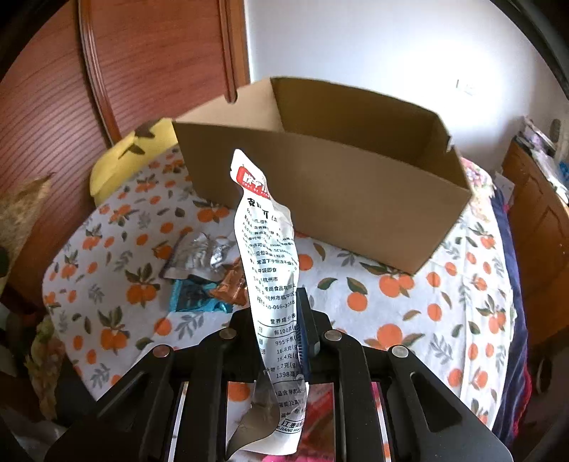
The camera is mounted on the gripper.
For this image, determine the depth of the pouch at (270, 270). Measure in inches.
3.7 inches
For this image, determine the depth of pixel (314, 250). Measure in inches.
9.3 inches
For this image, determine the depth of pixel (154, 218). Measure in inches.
11.0 inches
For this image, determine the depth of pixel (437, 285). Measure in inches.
7.7 inches
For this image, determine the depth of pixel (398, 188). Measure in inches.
5.7 inches
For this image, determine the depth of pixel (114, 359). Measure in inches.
6.0 inches
